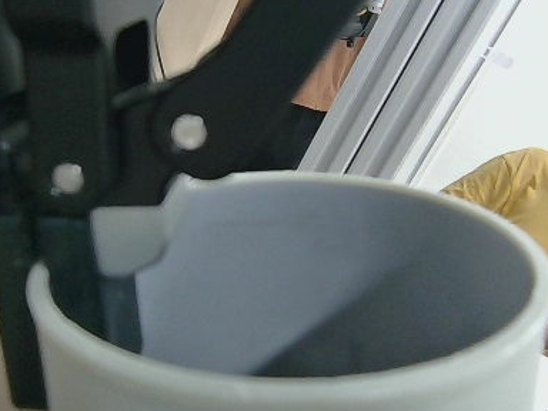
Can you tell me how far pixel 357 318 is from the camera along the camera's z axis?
15.3 cm

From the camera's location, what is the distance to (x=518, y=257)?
0.397ft

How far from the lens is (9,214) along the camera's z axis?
0.352 feet

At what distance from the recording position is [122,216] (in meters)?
0.105

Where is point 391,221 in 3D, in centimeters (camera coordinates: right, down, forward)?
(2.5, 0.3, 14.3)

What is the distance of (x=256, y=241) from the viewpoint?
14.9 centimetres

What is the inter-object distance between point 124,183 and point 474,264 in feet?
0.228

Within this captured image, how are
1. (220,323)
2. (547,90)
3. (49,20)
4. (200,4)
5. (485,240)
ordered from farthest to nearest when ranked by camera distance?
(547,90), (200,4), (220,323), (485,240), (49,20)

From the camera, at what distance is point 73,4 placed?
88 mm

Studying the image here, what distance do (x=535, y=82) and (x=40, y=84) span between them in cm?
235.3

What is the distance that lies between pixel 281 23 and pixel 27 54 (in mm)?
38

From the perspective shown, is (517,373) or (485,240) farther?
(485,240)

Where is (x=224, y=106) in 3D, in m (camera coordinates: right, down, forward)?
(-0.007, -0.014, 0.092)

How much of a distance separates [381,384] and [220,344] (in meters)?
0.080

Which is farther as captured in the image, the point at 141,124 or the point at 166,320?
the point at 166,320

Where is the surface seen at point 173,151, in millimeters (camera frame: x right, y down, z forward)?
(-15, -8, 98)

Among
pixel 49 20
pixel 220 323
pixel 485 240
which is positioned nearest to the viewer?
pixel 49 20

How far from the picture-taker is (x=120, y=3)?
0.098 metres

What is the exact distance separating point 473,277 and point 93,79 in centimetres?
8.1

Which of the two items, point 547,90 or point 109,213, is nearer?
point 109,213

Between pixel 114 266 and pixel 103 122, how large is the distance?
1.00 inches

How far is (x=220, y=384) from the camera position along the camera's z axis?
0.074 m

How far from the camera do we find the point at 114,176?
0.334 ft
